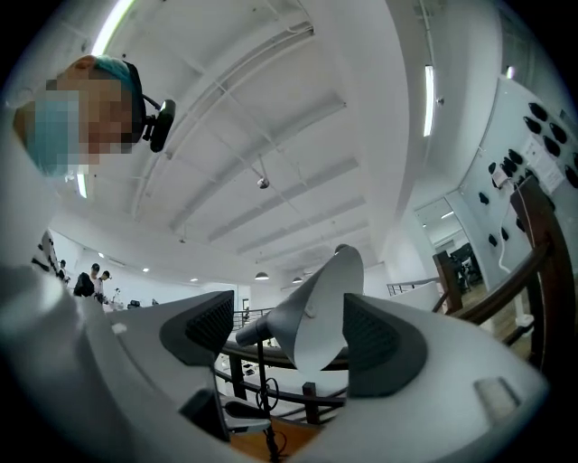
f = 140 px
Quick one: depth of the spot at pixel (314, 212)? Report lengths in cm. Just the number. 427.5
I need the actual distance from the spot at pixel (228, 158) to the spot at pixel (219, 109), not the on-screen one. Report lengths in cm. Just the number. 98.8
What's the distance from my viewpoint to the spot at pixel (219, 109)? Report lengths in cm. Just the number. 160.5
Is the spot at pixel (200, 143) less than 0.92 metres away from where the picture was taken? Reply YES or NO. NO
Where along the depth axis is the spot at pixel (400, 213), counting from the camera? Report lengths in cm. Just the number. 212.6
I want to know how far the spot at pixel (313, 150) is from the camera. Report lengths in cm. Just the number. 258.2
